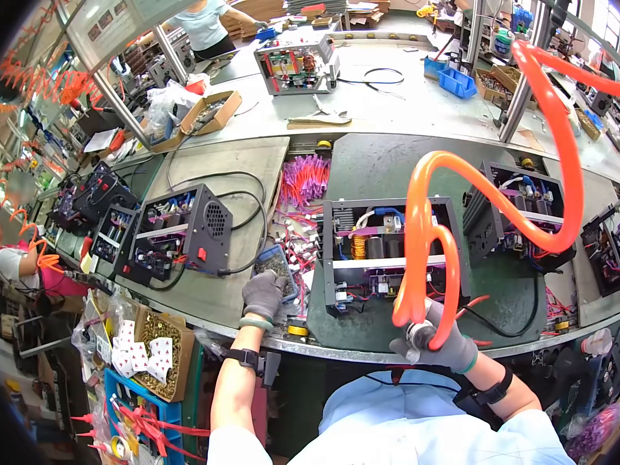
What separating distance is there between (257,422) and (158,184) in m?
1.05

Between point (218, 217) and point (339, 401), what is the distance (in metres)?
0.54

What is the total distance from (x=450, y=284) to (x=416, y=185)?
0.07 meters

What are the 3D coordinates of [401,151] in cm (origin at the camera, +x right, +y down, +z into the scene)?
(26.0, -22.9, 61.3)

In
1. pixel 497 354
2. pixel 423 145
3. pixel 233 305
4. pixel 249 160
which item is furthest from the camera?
pixel 249 160

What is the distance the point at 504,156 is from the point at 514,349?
568 millimetres

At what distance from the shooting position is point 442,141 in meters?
0.60

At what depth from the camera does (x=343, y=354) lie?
43.2 centimetres

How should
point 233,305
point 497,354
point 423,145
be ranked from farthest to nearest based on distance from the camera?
point 423,145 → point 233,305 → point 497,354

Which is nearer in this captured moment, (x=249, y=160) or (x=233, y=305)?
(x=233, y=305)

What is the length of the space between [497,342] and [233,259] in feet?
2.17

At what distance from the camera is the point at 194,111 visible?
0.95 meters

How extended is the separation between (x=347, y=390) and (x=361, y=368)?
90mm

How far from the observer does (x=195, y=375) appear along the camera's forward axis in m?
0.47

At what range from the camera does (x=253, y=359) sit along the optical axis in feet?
1.24

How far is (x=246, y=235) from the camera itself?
23.93 inches

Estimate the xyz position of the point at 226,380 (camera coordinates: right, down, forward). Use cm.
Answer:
(-14.4, 25.1, 32.7)

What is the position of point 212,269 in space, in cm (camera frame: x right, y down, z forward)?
(-22.4, 8.6, 50.9)

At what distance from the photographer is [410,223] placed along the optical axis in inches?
3.52

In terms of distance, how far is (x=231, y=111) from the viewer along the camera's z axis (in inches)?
34.15

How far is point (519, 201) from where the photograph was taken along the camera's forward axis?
33.3 cm
